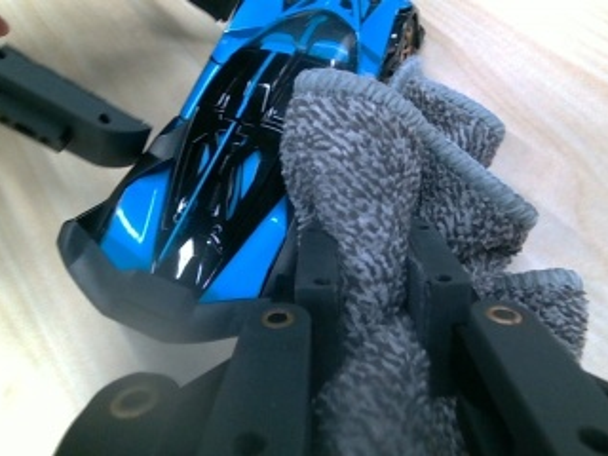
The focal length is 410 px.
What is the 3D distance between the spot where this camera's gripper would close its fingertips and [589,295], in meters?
0.067

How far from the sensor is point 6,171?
179 millimetres

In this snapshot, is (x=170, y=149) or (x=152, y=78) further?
(x=152, y=78)

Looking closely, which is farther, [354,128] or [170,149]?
[170,149]

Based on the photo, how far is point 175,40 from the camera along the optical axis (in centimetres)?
19.1

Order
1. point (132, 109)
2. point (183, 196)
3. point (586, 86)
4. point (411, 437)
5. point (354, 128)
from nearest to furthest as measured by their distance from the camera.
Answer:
point (411, 437), point (354, 128), point (183, 196), point (586, 86), point (132, 109)

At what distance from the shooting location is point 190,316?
0.090 meters

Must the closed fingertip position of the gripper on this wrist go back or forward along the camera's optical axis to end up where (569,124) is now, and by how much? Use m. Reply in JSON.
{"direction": "forward", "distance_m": 0.023}

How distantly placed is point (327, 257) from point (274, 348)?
0.077 ft

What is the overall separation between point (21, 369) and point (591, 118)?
20.8 centimetres

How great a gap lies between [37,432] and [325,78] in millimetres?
136

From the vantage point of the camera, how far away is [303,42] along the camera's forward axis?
0.446 ft

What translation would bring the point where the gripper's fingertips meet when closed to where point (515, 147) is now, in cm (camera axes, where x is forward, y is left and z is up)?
(2.3, -5.6, 3.4)

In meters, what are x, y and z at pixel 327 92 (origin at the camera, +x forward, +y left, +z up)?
(0.089, -0.005, 0.029)

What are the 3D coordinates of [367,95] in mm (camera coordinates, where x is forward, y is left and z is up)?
(88, -14, 28)

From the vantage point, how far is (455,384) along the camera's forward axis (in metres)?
0.071

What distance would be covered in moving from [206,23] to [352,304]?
16.5cm

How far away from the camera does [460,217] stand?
0.306 ft

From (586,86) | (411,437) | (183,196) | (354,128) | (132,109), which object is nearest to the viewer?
(411,437)

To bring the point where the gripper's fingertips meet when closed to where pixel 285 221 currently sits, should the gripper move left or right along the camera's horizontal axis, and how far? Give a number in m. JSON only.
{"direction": "left", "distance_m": 0.019}

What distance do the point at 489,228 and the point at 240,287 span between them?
5.7 cm

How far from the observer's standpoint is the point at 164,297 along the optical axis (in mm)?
99

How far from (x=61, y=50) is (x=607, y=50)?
0.236m

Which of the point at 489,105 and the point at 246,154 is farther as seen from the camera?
the point at 489,105

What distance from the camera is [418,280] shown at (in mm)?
76

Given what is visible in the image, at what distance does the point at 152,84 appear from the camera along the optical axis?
182mm

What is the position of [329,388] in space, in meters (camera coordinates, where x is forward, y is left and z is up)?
(0.070, -0.004, -0.027)
